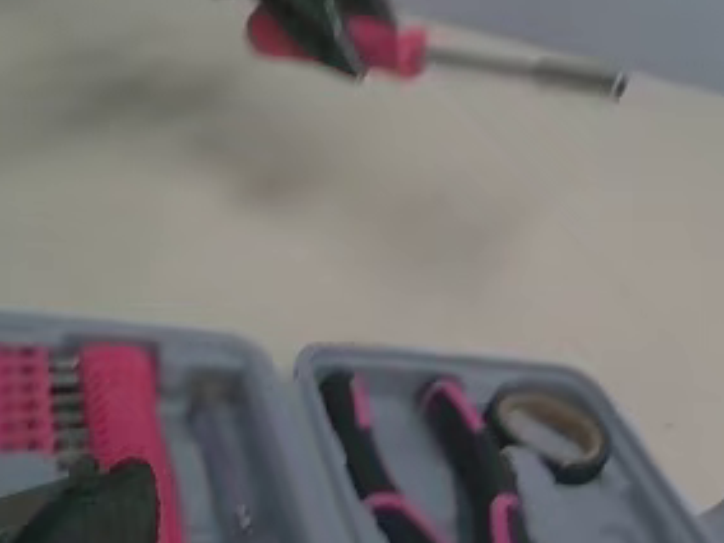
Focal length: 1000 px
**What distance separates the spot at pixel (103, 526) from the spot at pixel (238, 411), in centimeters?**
Approximately 21.5 cm.

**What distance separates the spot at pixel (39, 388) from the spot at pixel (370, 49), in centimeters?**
Approximately 19.9 cm.

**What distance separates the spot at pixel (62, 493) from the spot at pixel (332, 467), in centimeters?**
Approximately 20.5 cm.

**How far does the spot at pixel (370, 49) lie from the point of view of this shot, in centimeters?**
Estimated at 40.7 cm.

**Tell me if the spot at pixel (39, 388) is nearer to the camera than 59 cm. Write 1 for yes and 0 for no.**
1

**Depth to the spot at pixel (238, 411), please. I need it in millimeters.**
Roughly 299 mm.

